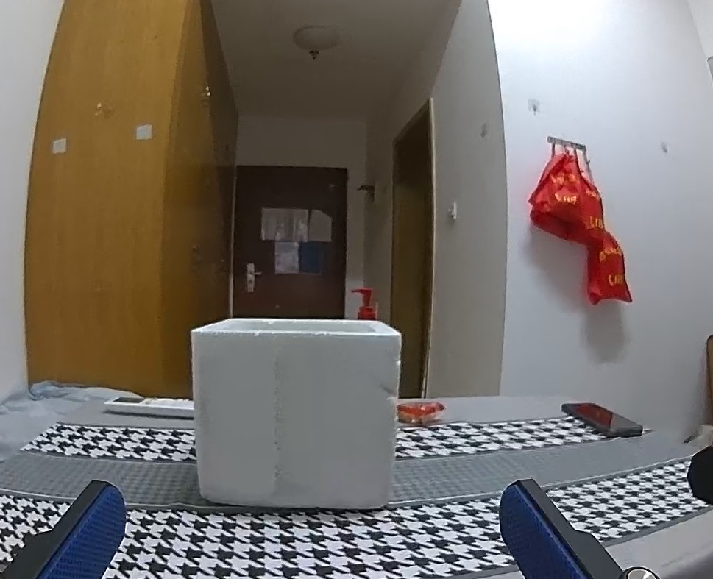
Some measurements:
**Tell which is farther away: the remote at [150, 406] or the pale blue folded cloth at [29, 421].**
pale blue folded cloth

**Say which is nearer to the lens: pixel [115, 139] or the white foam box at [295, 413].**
white foam box at [295, 413]

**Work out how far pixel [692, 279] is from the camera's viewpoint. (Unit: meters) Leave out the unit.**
1.84

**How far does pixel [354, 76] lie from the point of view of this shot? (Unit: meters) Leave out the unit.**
3.24

